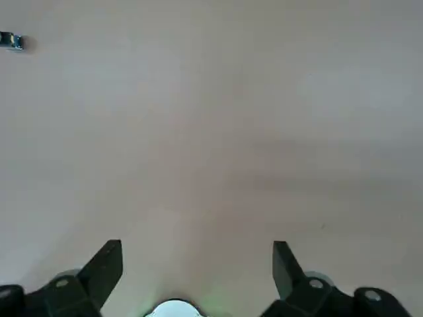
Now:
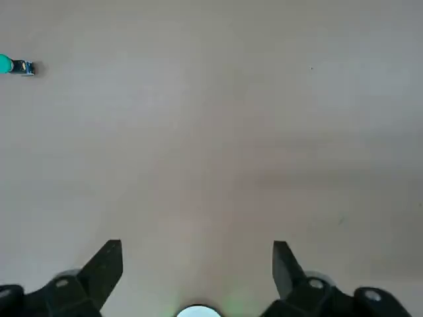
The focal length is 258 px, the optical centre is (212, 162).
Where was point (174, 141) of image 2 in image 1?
[167, 134]
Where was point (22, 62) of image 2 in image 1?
[11, 35]
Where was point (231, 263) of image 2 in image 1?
[213, 260]
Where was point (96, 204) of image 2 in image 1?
[80, 191]
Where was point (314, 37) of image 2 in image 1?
[315, 44]
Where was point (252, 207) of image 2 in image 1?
[239, 206]
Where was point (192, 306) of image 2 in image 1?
[169, 300]
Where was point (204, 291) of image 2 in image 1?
[184, 286]
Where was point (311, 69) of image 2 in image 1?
[309, 74]
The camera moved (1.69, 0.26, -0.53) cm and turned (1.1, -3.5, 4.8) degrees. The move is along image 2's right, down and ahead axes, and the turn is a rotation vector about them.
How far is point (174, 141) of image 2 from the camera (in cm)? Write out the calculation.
Same point in image 1: (167, 134)
Lens distortion: small
Without the rotation = (167, 134) rotated by (-1.1, 3.5, -4.8) degrees = (181, 142)
Parallax in x = 181 - 174 = 7 px, too small to triangulate
Estimated depth ≈ 63.9 cm
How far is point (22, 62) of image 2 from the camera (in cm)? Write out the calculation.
Same point in image 1: (11, 35)
Lens distortion: small
Without the rotation = (11, 35) rotated by (-1.1, 3.5, -4.8) degrees = (28, 62)
Parallax in x = 28 - 22 = 6 px, too small to triangulate
Estimated depth ≈ 58.2 cm
